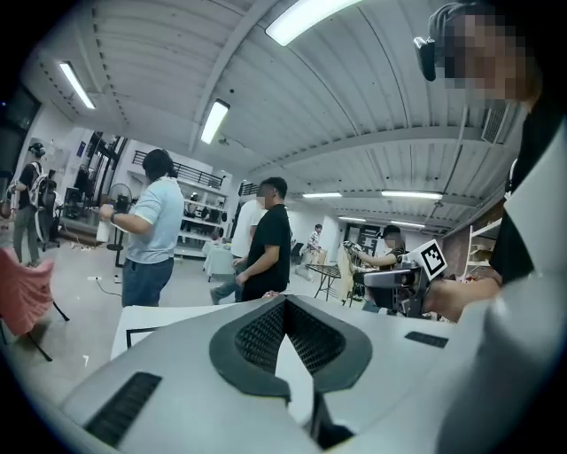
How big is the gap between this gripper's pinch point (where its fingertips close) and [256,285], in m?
0.939

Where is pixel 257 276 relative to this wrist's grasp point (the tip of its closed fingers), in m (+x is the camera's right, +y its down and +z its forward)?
(-0.195, 0.296, 0.846)

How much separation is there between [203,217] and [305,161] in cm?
276.4

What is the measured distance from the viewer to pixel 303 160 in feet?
8.125

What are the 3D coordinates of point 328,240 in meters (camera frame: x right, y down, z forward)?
(1.791, 0.452, 5.078)

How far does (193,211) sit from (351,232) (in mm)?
5604

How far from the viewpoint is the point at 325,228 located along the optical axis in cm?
514.9

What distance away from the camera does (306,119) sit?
5.447 ft

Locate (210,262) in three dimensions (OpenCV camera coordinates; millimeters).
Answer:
(-1302, 593, 2214)

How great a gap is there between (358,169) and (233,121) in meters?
2.688

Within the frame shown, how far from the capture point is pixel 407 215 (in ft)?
12.402

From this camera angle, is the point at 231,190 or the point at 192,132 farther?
the point at 231,190

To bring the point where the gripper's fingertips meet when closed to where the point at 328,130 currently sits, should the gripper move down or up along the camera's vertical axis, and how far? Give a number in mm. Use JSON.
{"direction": "up", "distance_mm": 1611}

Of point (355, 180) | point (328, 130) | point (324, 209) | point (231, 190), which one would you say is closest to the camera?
point (328, 130)

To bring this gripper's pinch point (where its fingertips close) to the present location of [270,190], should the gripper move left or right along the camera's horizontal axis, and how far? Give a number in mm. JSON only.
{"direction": "left", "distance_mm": 107}

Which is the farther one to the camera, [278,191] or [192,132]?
[192,132]

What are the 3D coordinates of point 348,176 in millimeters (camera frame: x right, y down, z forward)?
(1631, -1295, 2988)

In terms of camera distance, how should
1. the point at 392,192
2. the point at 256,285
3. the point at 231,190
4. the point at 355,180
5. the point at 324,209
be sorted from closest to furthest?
the point at 256,285, the point at 392,192, the point at 355,180, the point at 231,190, the point at 324,209

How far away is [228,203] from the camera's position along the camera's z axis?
12.606 ft

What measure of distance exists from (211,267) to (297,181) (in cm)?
334.2

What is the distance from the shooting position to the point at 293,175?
352.4 cm

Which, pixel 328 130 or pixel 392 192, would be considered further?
pixel 392 192

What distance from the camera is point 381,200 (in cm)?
358.3

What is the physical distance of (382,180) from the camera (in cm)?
260.1

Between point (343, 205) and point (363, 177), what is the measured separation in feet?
7.537

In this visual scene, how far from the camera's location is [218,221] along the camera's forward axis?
3.454 metres

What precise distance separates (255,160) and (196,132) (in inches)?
65.97
